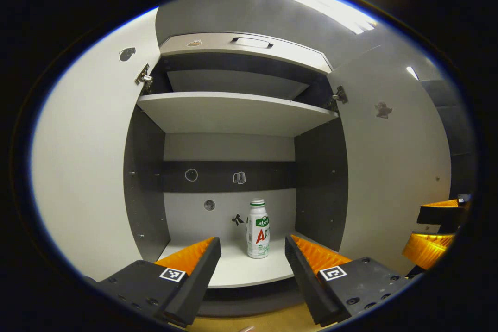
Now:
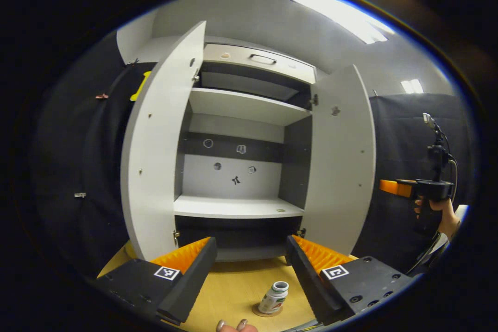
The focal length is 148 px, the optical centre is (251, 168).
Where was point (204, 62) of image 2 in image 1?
[162, 56]
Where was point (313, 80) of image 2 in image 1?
[328, 69]
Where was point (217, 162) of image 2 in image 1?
[208, 199]
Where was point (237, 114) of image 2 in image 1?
[225, 127]
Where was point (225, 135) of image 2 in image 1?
[213, 160]
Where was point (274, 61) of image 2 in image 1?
[269, 44]
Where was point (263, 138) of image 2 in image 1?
[268, 157]
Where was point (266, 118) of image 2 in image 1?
[268, 129]
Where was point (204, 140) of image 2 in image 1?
[185, 171]
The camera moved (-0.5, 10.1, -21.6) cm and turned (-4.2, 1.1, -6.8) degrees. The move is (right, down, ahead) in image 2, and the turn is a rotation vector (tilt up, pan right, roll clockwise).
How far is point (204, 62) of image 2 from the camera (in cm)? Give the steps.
Same point in image 1: (162, 56)
Lens distortion: too large to triangulate
Depth ≈ 41.6 cm
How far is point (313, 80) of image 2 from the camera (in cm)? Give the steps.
Same point in image 1: (328, 69)
Lens distortion: too large to triangulate
Depth ≈ 51.2 cm
